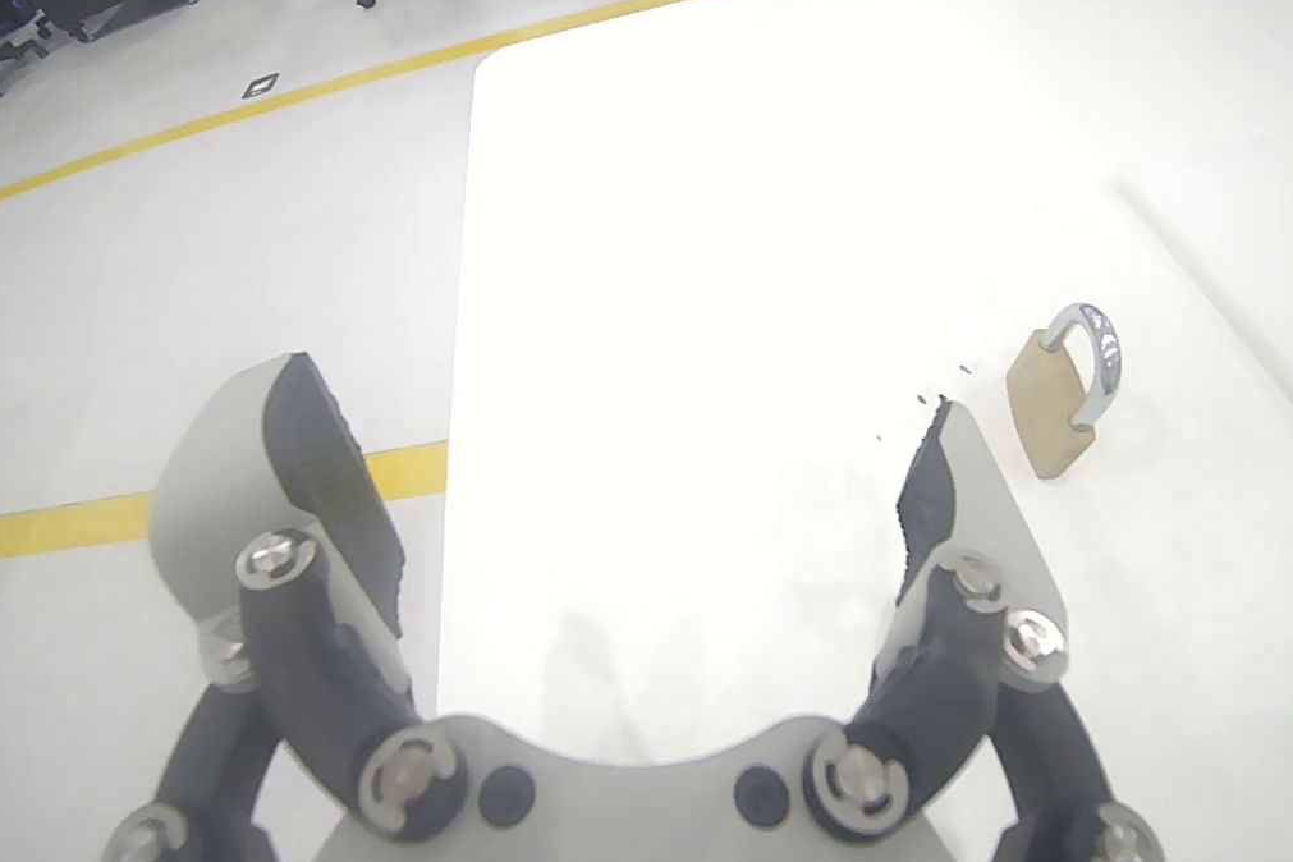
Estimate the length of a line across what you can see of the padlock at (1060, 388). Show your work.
Real span ≈ 3.6 cm
Edges: (1012, 366), (1104, 410)
Apparent span = sqrt((1104 - 1012)^2 + (410 - 366)^2) = 102 px
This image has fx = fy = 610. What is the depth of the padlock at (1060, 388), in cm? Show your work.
Distance from the camera = focal length * real span / apparent span = 610 * 3.6 / 102 = 21.5 cm
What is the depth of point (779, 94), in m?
0.38
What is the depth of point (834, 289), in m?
0.29
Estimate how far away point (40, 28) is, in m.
3.52
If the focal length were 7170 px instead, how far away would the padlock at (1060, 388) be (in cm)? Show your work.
Distance from the camera = focal length * real span / apparent span = 7170 * 3.6 / 102 = 253.1 cm
